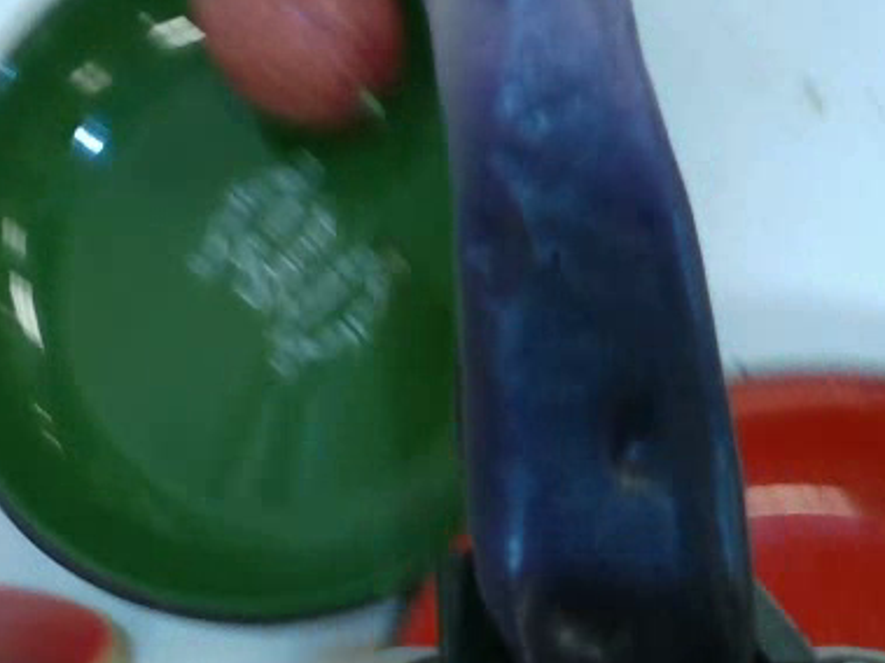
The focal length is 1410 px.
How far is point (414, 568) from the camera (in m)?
0.399
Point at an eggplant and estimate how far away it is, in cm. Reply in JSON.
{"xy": [587, 363], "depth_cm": 15.2}
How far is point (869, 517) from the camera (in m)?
0.391
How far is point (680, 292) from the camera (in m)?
0.155
